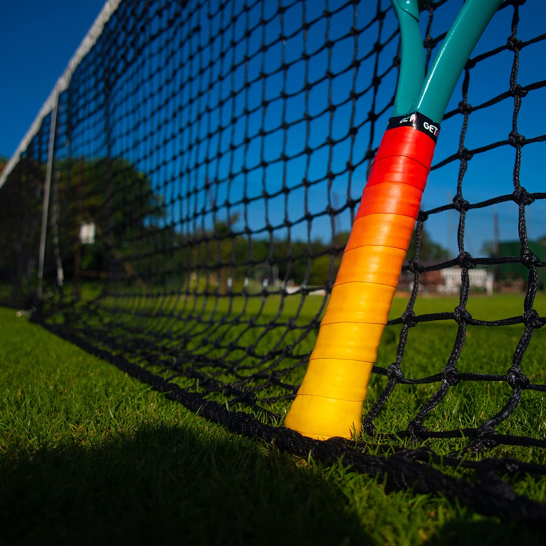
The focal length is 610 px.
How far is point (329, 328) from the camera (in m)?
0.354
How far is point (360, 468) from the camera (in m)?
0.305
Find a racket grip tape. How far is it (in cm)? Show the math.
Pixel: (363, 288)
Opposite edges: (317, 436), (413, 126)
Size in the image = √((413 − 317)² + (436 − 126)²) = 325 px
Physical size ≈ 18.7 cm
Depth = focal length × physical size / size in the image = 610 × 18.7 / 325 = 35.1 cm
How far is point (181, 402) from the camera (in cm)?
41.4
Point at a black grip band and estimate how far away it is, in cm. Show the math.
Pixel: (416, 124)
Opposite edges: (389, 118), (439, 129)
Size in the image = √((439 − 389)² + (129 − 118)²) = 51 px
Physical size ≈ 3.1 cm
Depth = focal length × physical size / size in the image = 610 × 3.1 / 51 = 37.1 cm
